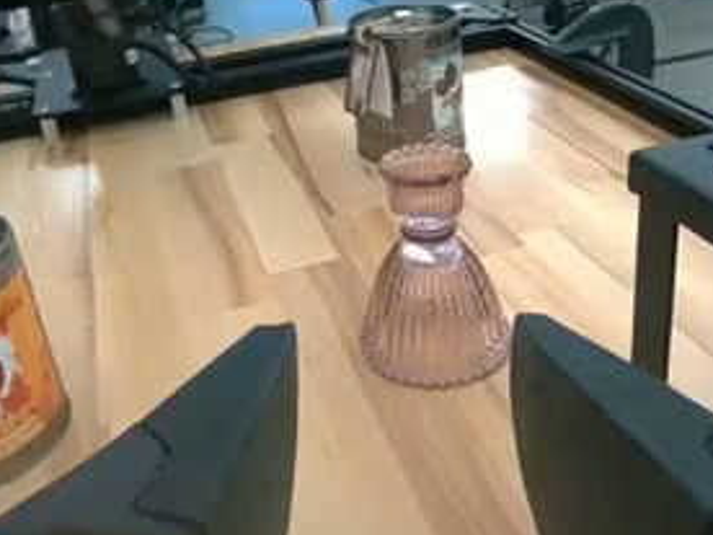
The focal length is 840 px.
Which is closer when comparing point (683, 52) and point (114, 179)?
point (114, 179)

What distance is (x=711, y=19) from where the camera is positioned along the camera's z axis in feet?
12.022

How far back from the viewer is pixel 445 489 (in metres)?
0.313

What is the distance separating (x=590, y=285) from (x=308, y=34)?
52.0 cm

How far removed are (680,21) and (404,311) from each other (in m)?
3.762

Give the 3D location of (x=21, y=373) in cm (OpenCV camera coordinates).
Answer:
(-13.1, 4.1, 32.8)

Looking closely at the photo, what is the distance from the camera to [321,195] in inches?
21.12

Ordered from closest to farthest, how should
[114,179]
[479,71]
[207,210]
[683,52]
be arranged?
[207,210], [114,179], [479,71], [683,52]

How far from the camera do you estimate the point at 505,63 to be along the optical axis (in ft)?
2.406

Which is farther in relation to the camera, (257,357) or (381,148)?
(381,148)

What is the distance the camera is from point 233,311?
0.427m

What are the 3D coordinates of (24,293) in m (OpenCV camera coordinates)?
(-0.131, 0.010, 0.328)

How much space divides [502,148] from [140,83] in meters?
0.319

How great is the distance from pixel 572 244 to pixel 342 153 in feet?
0.648

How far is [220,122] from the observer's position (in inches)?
26.32

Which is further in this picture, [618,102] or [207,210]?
[618,102]

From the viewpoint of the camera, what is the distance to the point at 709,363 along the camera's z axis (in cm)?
36.1

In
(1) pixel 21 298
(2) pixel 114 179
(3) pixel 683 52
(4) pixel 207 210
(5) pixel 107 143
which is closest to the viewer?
(1) pixel 21 298

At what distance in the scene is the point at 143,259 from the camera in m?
0.485

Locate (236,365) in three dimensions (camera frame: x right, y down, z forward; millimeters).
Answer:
(-13, 10, 89)

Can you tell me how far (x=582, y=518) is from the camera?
8.6cm

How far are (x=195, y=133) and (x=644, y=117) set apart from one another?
0.338 m

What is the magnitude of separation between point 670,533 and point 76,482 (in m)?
0.047
